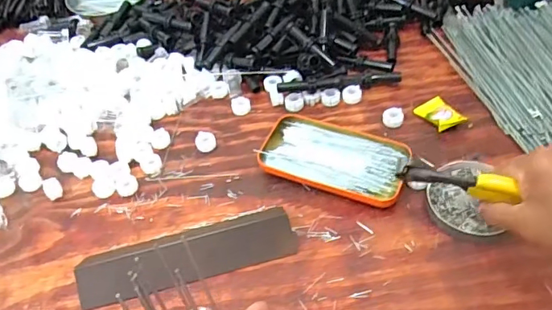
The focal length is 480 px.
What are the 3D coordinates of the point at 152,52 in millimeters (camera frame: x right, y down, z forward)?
(-163, -135, 637)

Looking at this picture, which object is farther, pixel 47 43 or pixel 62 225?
pixel 47 43

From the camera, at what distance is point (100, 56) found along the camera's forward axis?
0.649 metres

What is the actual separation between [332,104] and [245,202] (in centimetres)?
16.2

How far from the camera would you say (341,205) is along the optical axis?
469 millimetres

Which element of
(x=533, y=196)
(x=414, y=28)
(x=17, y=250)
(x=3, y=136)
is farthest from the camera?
(x=414, y=28)

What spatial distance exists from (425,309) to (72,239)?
336mm

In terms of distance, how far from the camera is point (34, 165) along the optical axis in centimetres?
54.1

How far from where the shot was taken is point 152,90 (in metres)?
0.591

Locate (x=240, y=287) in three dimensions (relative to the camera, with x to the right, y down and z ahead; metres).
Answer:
(-0.031, 0.117, 0.425)

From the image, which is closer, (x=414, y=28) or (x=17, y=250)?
(x=17, y=250)

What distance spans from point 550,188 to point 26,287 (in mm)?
452

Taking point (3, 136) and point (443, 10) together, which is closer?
point (3, 136)

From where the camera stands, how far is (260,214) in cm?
46.1

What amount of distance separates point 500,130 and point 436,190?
4.46 inches

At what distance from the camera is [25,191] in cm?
51.9

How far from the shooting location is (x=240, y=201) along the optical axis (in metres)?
0.486

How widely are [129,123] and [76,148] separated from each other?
6.5cm

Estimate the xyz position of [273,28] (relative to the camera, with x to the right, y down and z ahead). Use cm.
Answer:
(-0.2, -15.6, 59.7)

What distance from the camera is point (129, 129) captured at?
21.74 inches

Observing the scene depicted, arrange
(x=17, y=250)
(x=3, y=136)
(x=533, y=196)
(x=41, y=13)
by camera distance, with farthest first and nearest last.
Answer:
1. (x=41, y=13)
2. (x=3, y=136)
3. (x=17, y=250)
4. (x=533, y=196)

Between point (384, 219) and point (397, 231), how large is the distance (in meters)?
0.017

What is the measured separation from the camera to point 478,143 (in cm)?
50.2
